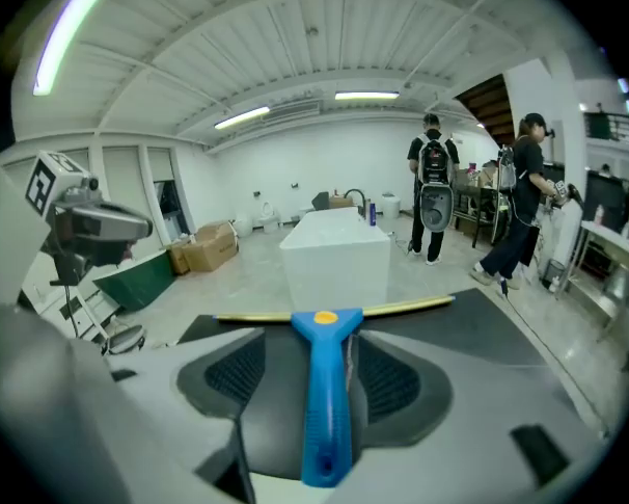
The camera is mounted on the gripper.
[INFO] distance camera to the white box at column 334, row 250 (m): 1.00
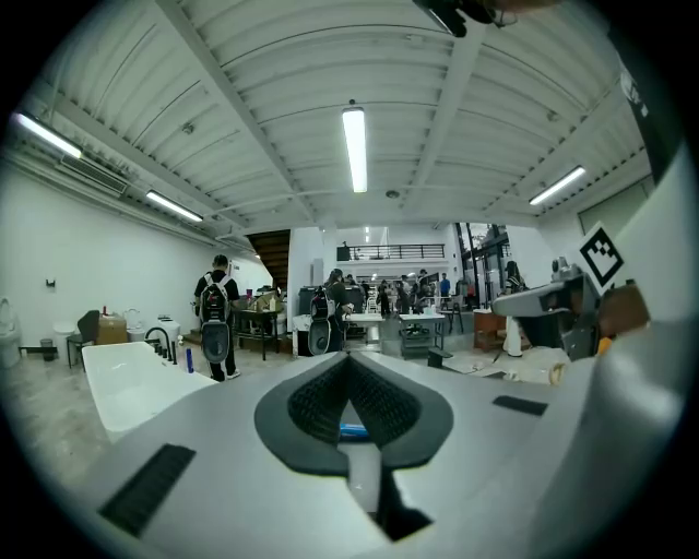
[INFO] distance camera to the spot at column 241, row 187 (m): 2.23
